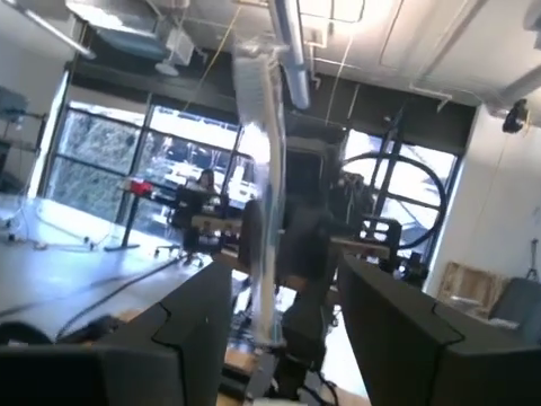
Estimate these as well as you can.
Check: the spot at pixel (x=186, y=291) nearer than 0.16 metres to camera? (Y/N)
Y
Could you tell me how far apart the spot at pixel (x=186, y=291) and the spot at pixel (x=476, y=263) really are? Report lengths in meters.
4.66 metres
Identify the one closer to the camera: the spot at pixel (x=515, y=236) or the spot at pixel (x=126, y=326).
The spot at pixel (x=126, y=326)
